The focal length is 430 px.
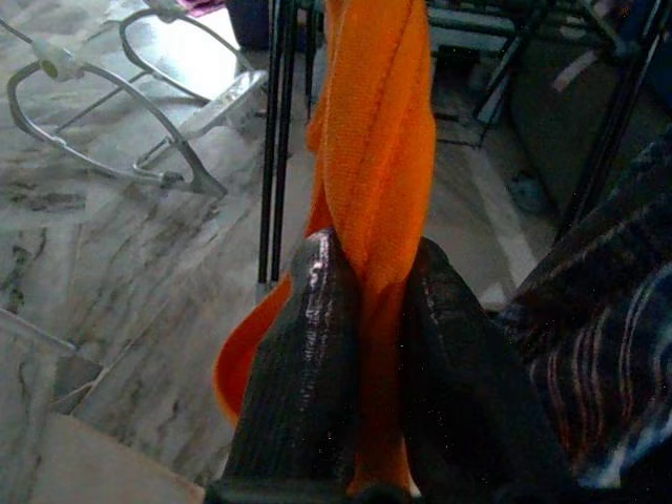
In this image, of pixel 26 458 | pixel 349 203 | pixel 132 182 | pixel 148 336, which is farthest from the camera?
pixel 132 182

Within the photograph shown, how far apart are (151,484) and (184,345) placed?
24.0 cm

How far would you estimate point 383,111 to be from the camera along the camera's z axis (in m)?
0.07

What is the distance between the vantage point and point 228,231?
1.02m

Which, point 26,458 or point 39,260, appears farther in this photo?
point 39,260

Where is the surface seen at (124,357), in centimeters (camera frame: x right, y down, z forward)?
(-39.9, 20.6, 80.0)

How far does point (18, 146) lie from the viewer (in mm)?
1110

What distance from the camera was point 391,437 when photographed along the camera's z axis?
7.3 cm

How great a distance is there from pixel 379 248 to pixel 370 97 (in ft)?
0.08

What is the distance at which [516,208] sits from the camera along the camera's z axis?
119.7 centimetres

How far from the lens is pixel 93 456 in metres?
0.69

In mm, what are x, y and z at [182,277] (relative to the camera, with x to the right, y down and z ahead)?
(-334, 64, 923)

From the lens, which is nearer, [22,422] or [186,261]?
[22,422]

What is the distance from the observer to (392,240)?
0.07 m

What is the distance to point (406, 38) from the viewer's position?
2.76 inches

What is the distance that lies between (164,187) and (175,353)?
1.432 feet

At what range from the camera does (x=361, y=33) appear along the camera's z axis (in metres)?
0.07

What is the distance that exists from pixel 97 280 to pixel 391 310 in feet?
3.18

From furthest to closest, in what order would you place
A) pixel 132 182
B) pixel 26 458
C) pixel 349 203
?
1. pixel 132 182
2. pixel 26 458
3. pixel 349 203

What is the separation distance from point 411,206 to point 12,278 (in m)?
1.05

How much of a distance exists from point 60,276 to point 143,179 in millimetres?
314

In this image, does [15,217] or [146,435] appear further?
[15,217]

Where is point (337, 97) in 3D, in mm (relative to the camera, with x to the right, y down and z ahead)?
(0, -26, 73)
